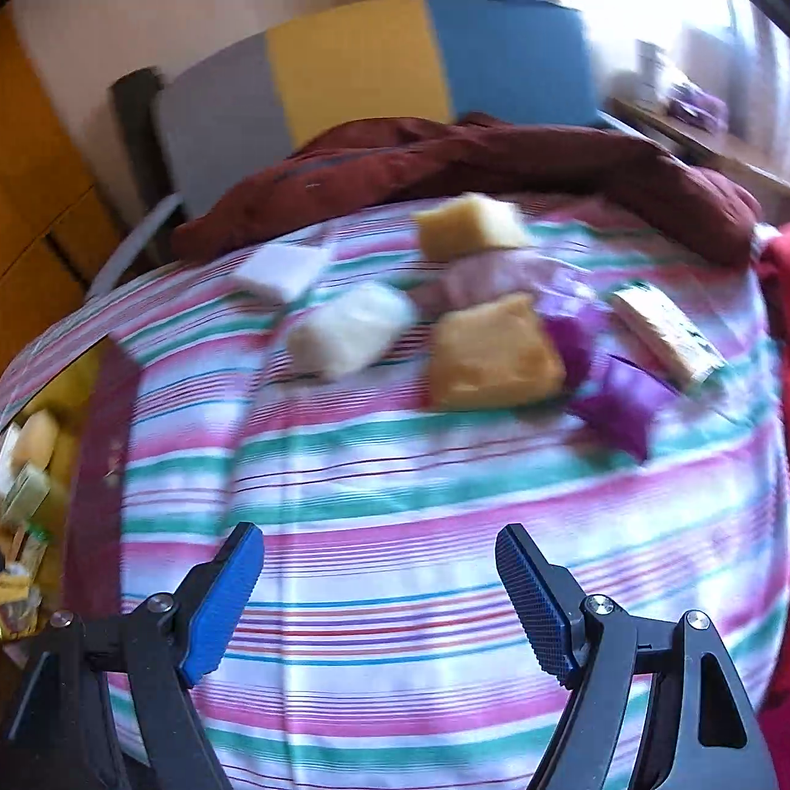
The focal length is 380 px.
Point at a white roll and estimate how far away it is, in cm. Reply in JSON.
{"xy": [346, 336], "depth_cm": 21.7}
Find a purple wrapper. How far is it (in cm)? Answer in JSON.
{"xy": [617, 402], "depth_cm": 17.3}
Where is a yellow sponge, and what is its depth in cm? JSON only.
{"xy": [491, 359], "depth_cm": 19.6}
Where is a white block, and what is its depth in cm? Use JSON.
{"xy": [282, 270], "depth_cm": 30.0}
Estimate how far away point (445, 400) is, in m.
0.207
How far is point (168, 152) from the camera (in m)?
0.695
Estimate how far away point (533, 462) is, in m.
0.193
